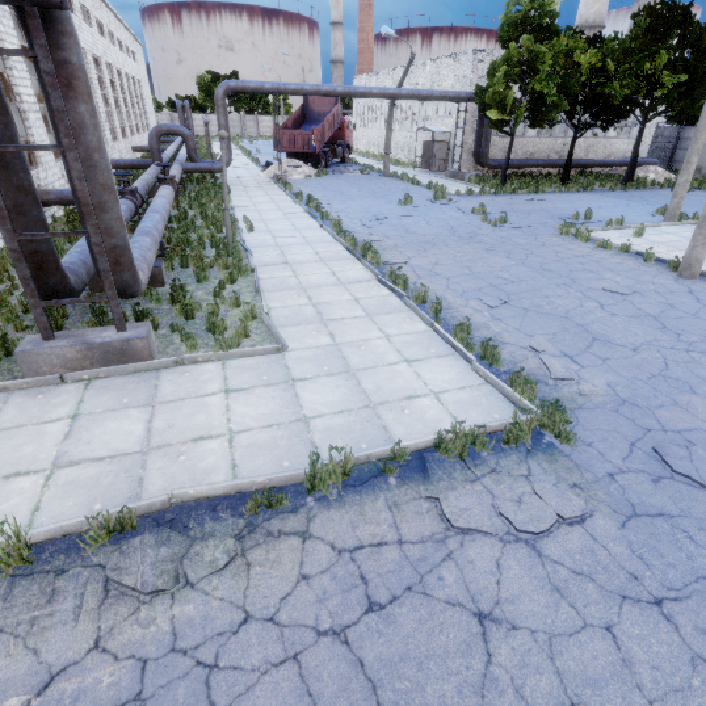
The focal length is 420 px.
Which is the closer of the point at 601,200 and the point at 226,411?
the point at 226,411

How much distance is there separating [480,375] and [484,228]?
1108 cm

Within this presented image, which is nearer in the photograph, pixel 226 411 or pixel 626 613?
pixel 626 613

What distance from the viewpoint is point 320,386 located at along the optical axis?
6620mm

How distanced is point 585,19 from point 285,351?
51.2 meters

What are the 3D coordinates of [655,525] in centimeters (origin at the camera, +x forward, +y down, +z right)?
(434, 181, 319)

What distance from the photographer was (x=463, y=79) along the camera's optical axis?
2842cm

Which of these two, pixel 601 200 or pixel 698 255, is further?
pixel 601 200

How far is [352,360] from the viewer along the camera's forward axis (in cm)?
732

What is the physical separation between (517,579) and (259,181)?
2718 cm

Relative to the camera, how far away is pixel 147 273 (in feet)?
26.5

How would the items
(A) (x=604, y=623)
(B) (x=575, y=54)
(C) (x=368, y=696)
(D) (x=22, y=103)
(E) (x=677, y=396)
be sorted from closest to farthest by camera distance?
(C) (x=368, y=696), (A) (x=604, y=623), (E) (x=677, y=396), (D) (x=22, y=103), (B) (x=575, y=54)

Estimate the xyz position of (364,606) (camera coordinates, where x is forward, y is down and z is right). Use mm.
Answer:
(3685, 2183, 103)

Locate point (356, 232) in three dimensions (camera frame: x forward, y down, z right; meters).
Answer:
(15.29, -4.44, 0.14)

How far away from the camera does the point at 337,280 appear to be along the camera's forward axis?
10863mm

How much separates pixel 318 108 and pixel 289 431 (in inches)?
1396

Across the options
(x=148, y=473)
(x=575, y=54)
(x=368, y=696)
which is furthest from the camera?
(x=575, y=54)

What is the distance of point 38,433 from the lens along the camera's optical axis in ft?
18.7

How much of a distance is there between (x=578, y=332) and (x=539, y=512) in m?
4.88

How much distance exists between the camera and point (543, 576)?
3884mm

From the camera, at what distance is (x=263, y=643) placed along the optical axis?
3453 mm

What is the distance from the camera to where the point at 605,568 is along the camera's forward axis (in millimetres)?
3939

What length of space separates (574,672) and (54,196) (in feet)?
61.2
